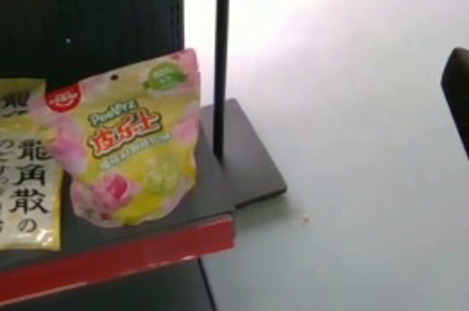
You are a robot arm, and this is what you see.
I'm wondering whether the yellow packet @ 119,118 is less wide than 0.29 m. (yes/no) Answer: yes
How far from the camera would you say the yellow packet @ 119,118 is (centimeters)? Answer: I'd estimate 62.1 cm.
